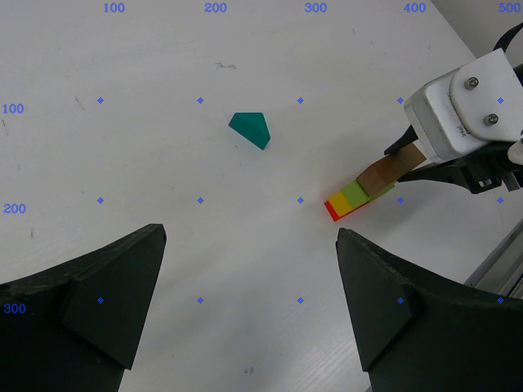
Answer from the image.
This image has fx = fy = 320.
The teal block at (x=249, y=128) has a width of 3.2 cm.
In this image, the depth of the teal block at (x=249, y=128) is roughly 35.1 cm.
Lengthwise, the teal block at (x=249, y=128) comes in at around 4.6 cm.
